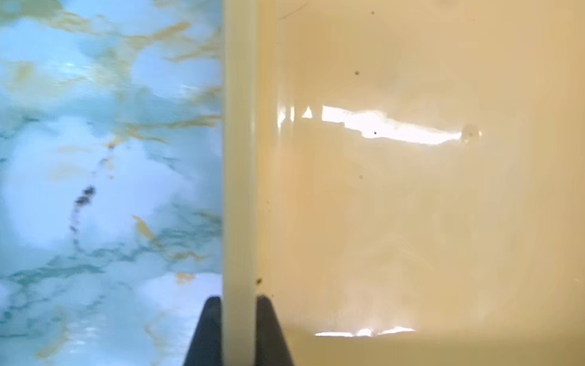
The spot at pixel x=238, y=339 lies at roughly 0.08m from the camera.
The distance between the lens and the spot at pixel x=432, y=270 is 0.16m.
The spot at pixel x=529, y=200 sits 0.16m from the camera.
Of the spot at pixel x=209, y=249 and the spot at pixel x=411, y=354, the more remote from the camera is the spot at pixel x=411, y=354.
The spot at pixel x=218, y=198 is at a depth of 0.14m.
